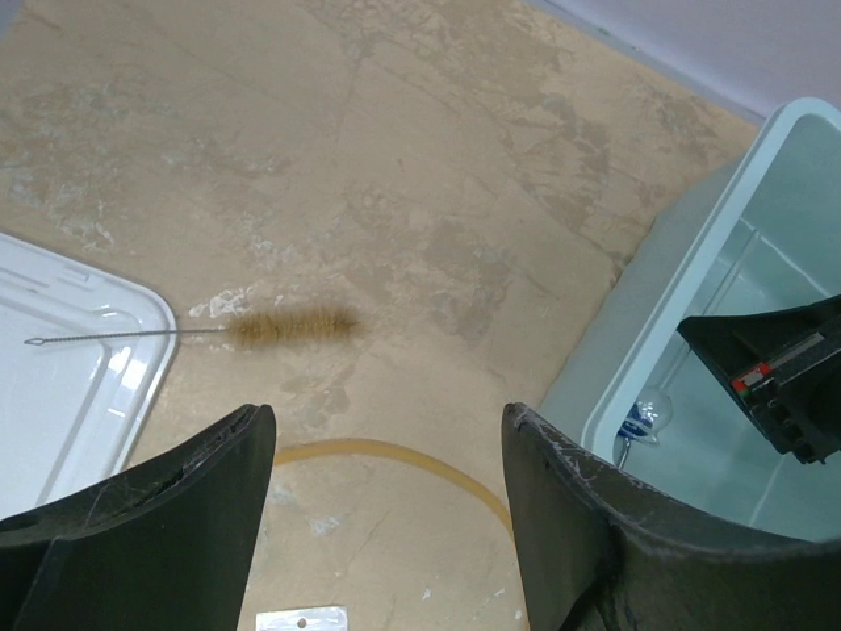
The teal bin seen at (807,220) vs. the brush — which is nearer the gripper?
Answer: Between the teal bin and the brush, the end effector is closest to the brush.
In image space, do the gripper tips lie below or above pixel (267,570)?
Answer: The gripper tips appear above pixel (267,570) in the 2D image.
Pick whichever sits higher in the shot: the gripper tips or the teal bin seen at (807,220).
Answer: The teal bin seen at (807,220) is higher in the shot.
